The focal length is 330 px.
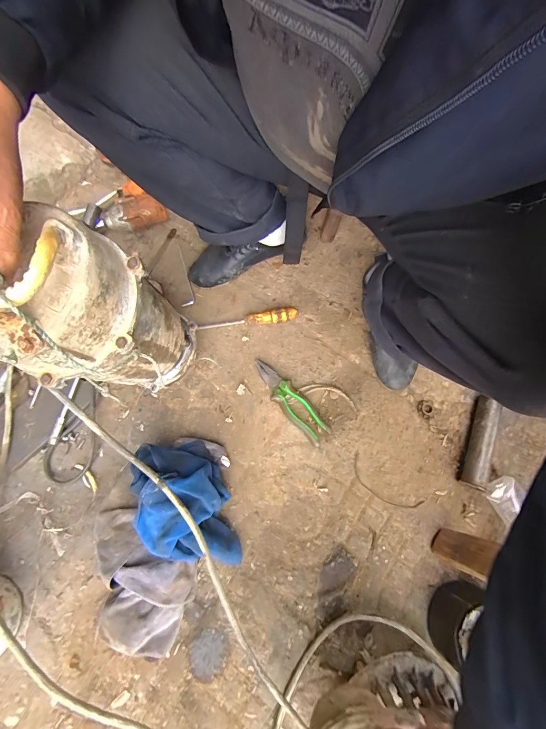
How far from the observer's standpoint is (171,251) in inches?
28.61

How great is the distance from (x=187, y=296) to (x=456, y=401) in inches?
22.87

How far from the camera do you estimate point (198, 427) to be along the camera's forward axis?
0.63 meters

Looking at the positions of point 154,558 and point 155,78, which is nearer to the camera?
point 155,78

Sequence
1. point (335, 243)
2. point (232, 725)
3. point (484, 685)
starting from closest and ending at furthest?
point (484, 685)
point (232, 725)
point (335, 243)

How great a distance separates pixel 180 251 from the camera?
721 millimetres

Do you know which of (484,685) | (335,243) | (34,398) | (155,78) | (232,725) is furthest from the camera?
(335,243)

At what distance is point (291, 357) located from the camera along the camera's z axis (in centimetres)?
67.5

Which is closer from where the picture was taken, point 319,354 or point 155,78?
point 155,78

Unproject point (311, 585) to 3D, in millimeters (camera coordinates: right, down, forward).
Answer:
(65, 370, 558)

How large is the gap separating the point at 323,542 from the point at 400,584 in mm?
144

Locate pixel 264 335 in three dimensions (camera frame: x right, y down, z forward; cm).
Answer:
(-1.7, -6.1, 69.0)

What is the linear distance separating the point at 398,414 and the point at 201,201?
1.705 feet

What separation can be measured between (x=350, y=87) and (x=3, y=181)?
261mm

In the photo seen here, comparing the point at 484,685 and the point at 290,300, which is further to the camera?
the point at 290,300

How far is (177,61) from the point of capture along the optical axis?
0.35m

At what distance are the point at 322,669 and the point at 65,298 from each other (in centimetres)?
63.6

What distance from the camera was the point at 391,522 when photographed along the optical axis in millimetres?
591

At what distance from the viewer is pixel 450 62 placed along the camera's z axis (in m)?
0.15

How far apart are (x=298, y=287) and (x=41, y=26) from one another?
20.88 inches

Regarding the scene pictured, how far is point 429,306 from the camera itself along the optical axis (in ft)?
1.16

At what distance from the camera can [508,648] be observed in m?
0.20

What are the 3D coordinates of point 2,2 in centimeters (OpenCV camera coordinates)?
(-18.4, -24.5, 22.6)
